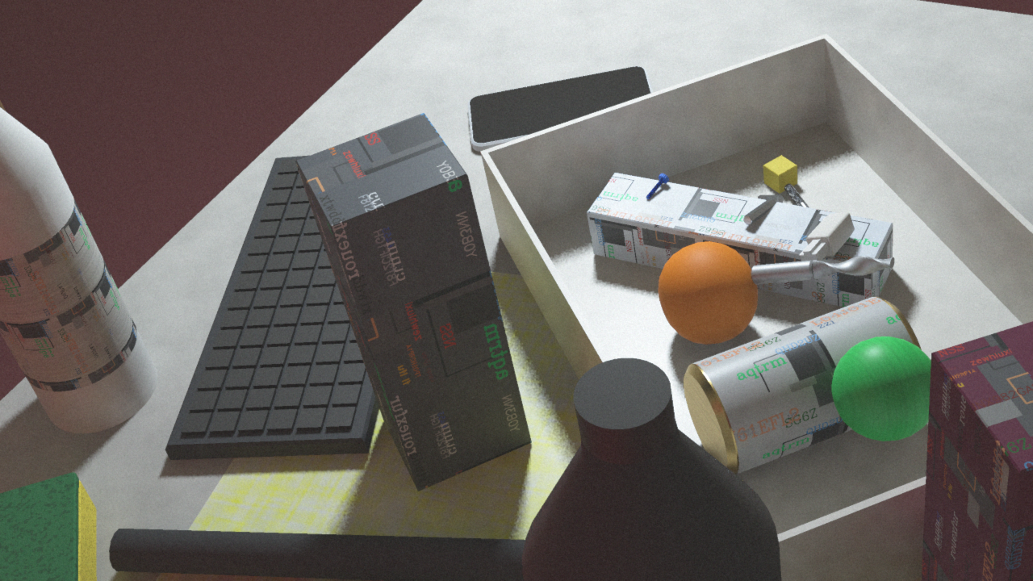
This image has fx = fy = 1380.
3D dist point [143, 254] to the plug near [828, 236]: 1.623 metres
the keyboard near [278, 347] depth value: 0.909 metres
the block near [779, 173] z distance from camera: 0.952 metres
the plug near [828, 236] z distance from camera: 0.831 metres
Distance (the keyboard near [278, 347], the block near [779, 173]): 0.361 metres
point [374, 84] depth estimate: 1.163 metres
